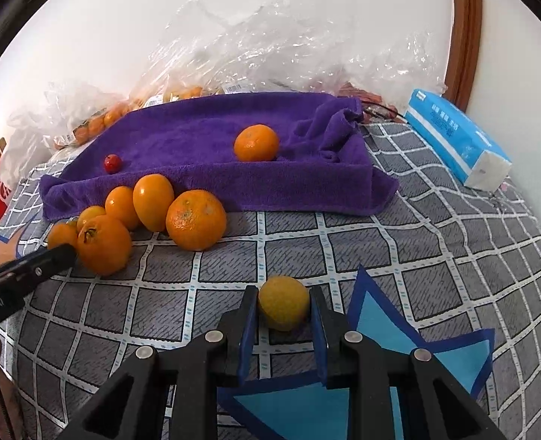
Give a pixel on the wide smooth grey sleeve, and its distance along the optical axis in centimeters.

not found

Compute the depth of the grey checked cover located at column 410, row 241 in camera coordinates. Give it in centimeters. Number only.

13.9

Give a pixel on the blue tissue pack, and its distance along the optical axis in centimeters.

column 455, row 140, 19.1 centimeters

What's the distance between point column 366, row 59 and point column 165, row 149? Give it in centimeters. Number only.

39.5

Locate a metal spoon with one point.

not in the image

